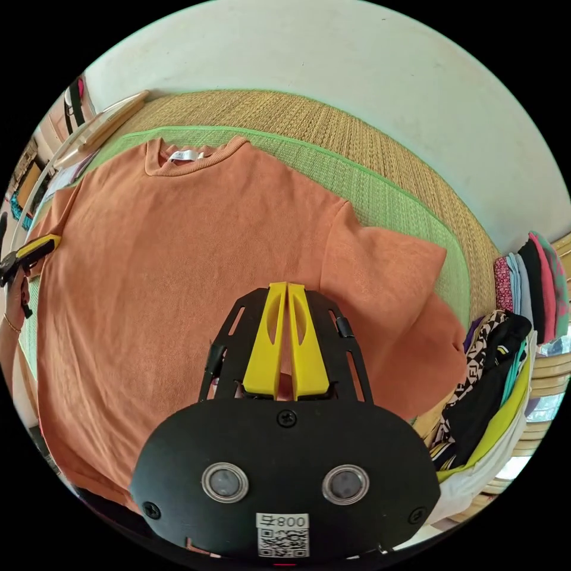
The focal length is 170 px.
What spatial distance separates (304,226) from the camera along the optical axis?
0.199 meters

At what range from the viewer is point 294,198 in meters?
0.205

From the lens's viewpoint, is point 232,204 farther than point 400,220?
No

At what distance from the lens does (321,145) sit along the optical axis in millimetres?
254

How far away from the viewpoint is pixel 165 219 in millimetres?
172

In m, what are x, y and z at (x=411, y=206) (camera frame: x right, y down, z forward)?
(0.263, -0.176, 0.269)

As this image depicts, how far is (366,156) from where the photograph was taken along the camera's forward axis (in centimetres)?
27.3

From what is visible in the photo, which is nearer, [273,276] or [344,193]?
[273,276]

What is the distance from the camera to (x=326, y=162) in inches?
9.66

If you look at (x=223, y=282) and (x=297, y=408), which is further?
(x=223, y=282)

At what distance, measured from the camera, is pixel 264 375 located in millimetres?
63

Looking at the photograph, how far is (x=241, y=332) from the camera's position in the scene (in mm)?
81

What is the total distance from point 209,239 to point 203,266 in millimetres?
32

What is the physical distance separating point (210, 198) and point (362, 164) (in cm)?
30.3

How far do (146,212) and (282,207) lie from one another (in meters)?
0.194

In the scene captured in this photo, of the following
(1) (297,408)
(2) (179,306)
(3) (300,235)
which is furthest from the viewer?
(3) (300,235)

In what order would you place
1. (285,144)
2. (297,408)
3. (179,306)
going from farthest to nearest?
(285,144) > (179,306) > (297,408)

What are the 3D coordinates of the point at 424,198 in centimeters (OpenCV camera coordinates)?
(34.6, -23.1, 29.6)

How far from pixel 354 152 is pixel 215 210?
1.041 feet

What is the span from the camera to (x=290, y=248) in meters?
0.191

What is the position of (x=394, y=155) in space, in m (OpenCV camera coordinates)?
(0.283, -0.358, 0.302)

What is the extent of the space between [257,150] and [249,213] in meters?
0.115

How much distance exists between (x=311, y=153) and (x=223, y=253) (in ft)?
0.811
